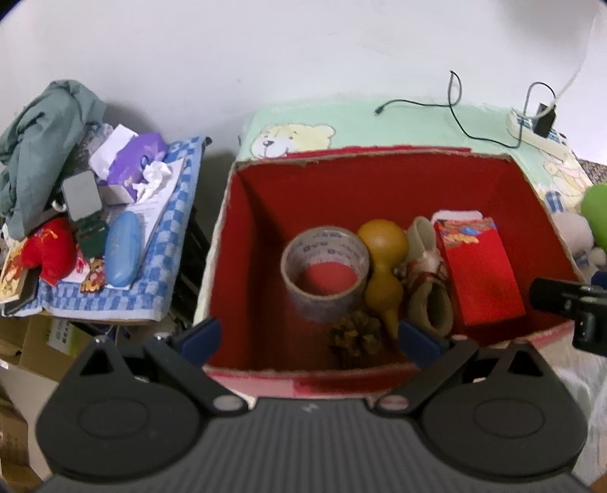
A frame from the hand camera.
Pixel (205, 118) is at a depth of 59.9 centimetres.
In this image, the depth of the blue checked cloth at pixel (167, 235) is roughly 40.0 centimetres.
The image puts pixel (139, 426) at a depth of 4.4 centimetres.
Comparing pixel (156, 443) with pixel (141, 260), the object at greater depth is pixel (141, 260).
